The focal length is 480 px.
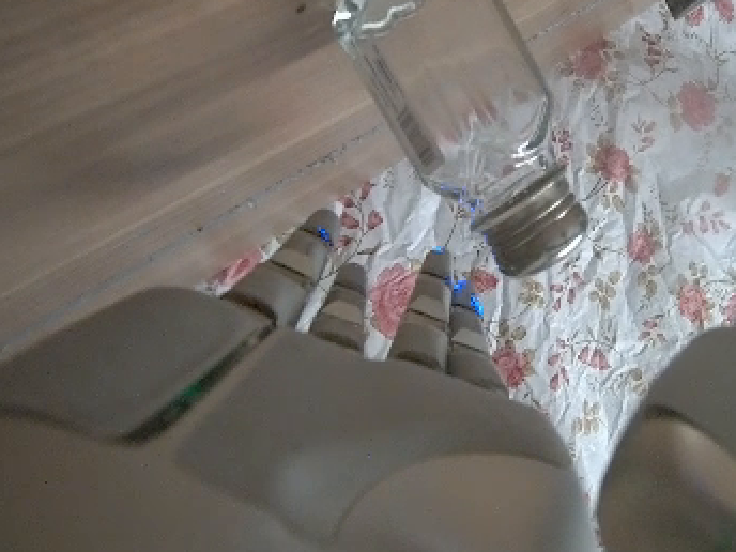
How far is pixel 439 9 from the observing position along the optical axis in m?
0.137

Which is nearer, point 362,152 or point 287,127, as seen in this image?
point 287,127

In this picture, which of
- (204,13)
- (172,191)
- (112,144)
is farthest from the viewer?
(172,191)

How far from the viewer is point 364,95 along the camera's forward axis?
259mm

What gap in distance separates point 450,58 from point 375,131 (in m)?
0.229

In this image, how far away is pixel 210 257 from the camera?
0.462 m

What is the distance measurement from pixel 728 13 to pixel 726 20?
0.015m

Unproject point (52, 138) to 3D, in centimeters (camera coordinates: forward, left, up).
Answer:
(14.3, 7.7, 3.3)

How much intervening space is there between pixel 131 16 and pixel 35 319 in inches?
9.71

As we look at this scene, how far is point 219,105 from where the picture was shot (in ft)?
0.581

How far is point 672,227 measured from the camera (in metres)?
0.665

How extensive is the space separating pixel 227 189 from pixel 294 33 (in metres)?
0.139

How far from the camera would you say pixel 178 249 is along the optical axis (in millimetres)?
352

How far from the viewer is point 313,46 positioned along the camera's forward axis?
171 mm

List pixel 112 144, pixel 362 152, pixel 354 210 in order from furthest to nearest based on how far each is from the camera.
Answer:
pixel 354 210
pixel 362 152
pixel 112 144

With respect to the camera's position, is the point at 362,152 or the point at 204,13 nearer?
the point at 204,13

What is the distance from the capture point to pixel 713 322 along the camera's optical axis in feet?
2.177

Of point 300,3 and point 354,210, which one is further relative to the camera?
point 354,210

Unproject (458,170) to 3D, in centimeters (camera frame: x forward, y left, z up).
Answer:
(13.9, -2.7, 2.9)

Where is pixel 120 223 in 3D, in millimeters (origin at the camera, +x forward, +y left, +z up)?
(240, 103, 22)

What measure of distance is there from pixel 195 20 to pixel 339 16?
4.3 centimetres

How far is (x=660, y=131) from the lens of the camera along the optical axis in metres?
0.678

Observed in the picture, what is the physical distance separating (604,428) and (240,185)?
62.4cm
